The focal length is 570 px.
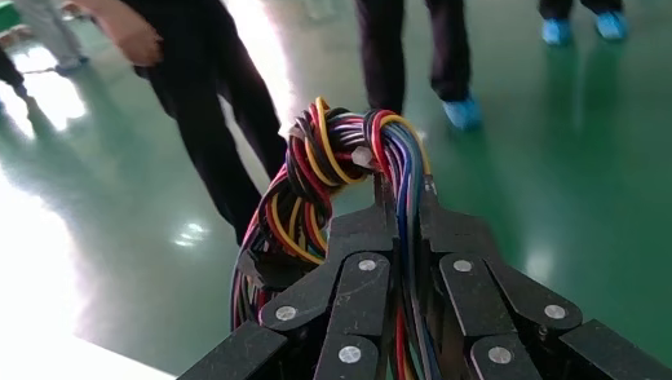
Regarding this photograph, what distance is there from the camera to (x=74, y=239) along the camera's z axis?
2.448 m

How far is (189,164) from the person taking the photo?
8.741 feet

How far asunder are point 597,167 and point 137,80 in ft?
10.601

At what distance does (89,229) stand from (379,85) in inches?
55.35

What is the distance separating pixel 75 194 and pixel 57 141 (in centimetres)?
87.2

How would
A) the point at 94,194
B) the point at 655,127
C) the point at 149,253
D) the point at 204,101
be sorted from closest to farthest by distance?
the point at 204,101, the point at 655,127, the point at 149,253, the point at 94,194

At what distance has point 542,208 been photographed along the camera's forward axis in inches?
66.19

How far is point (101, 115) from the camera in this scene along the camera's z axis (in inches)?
142.70

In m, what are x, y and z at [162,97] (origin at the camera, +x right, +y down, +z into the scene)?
(-0.447, -0.239, 1.479)

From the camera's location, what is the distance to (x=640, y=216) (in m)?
1.531

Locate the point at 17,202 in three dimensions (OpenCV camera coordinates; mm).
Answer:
(-1618, 62, 2941)

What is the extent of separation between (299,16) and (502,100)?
7.172 feet

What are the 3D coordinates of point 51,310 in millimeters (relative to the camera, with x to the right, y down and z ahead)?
(-1019, 433, 2065)

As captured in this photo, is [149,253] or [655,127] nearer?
[655,127]

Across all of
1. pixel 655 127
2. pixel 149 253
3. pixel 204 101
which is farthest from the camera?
pixel 149 253

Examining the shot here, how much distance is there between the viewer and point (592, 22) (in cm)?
256.3

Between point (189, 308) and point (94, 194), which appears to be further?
point (94, 194)

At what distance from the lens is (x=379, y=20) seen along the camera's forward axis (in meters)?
1.853

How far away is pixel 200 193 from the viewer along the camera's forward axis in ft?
7.928

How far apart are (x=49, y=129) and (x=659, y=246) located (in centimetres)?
357.3

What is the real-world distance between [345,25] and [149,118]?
133.4 centimetres

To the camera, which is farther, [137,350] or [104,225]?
[104,225]

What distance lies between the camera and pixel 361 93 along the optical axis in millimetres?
2710
